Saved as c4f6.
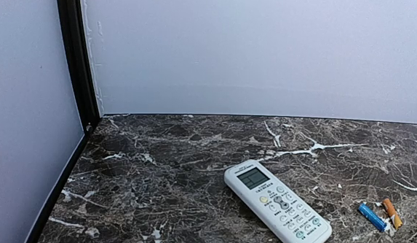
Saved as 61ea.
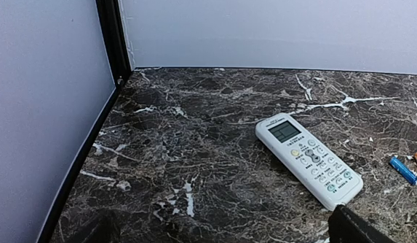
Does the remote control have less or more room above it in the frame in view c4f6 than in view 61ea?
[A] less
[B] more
B
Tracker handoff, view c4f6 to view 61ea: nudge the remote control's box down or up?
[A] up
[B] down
A
